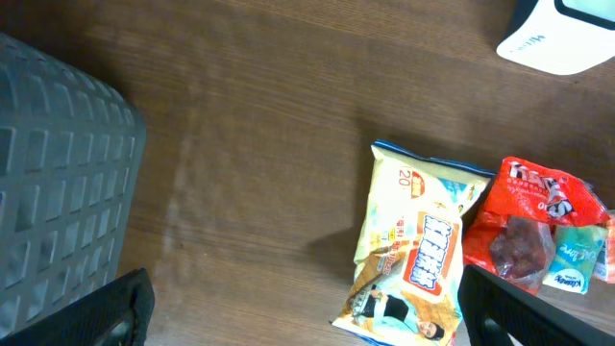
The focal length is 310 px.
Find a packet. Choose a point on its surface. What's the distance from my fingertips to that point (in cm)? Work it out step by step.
Where the fingertips would meet: at (305, 283), depth ~ 9.5 cm
Packet: at (400, 310), depth ~ 31.3 cm
Forward = object depth - fingertip depth = 31.3 - 9.5 = 21.8 cm
Right of the fingertips ~ 9.3 cm
Down from the fingertips ~ 10.5 cm
Distance = sqrt(forward**2 + right**2 + down**2) = sqrt(21.8**2 + 9.3**2 + 10.5**2) = 25.9 cm
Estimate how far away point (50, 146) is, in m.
0.20
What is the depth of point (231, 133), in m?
0.35
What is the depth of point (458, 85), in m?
0.34
